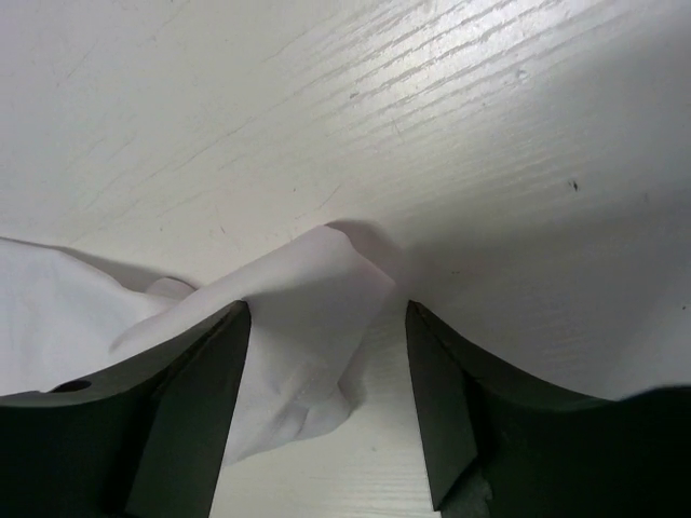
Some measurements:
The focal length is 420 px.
pixel [655, 51] camera distance: 95 millimeters
point-to-point distance pixel [230, 105]–pixel [104, 401]: 118 millimeters
depth at pixel [658, 370]: 121 millimeters
pixel [417, 49] ↔ pixel [655, 51] distance: 56 millimeters
pixel [157, 365] distance to camera: 88 millimeters
pixel [658, 370] distance from pixel [247, 146]: 151 millimeters
range offset pixel [230, 105] behind pixel [104, 401]: 89 millimeters
viewer distance to pixel [247, 146]: 155 millimeters
